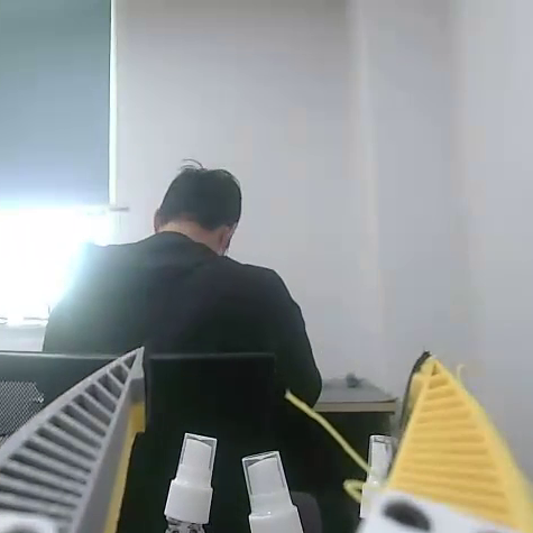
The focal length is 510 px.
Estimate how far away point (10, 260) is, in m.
2.413
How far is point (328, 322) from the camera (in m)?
1.826
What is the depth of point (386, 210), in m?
1.752
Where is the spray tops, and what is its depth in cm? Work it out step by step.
Position in the image: (192, 465)
Opposite edges: (176, 476), (210, 481)
Span in pixels = √((210 - 176)² + (481 - 476)²) = 34 px
True span ≈ 1.9 cm
Depth = focal length × true span / span in pixels = 510 × 1.9 / 34 = 28.5 cm
